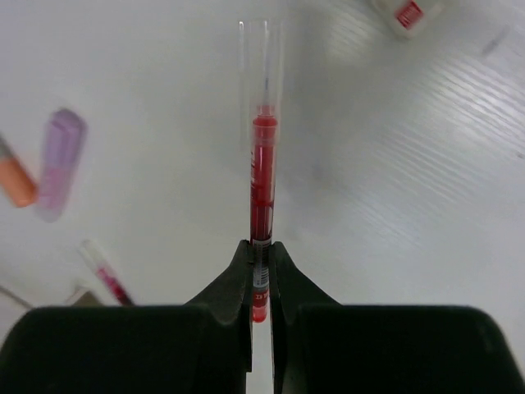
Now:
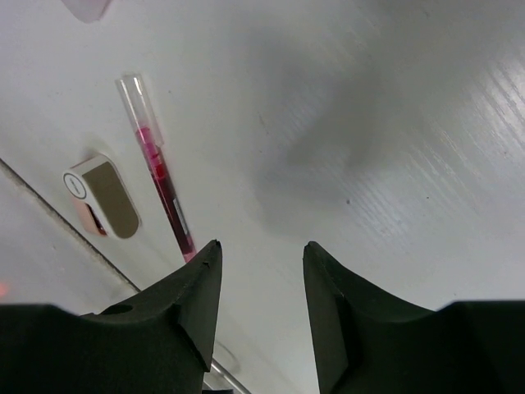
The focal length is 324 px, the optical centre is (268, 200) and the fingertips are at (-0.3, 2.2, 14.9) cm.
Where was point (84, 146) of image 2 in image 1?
[72, 284]
